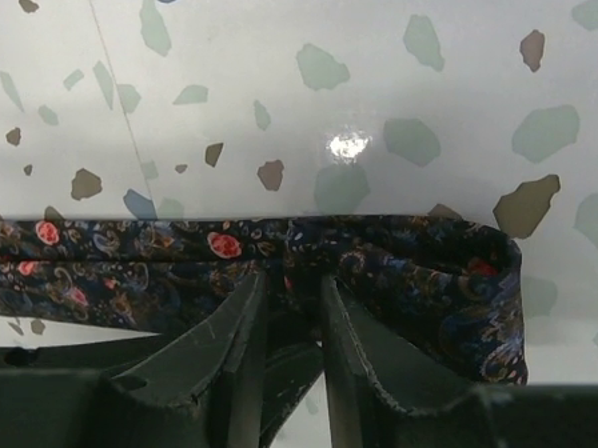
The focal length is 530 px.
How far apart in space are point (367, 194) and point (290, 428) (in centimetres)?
11.5

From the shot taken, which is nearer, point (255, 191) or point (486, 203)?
point (486, 203)

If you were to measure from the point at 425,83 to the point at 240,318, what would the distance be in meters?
0.072

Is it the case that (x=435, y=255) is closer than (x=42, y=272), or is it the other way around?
(x=435, y=255)

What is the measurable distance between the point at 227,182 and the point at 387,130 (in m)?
0.056

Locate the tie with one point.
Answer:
(60, 263)

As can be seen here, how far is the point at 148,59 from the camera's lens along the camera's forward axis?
15.9 cm

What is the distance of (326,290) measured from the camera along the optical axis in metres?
0.131

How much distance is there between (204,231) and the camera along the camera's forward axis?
177 millimetres

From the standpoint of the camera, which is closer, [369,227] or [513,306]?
[513,306]

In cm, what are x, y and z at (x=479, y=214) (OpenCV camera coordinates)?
(4.8, -0.3, 13.9)

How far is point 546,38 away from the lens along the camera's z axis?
11.4 centimetres

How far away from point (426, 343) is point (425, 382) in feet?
0.177

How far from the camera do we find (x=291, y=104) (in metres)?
0.146

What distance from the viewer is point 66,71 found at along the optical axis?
0.175 m

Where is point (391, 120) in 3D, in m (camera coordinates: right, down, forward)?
(0.024, -0.027, 0.137)

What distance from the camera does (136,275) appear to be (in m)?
0.191

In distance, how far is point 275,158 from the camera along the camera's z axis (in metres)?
0.157
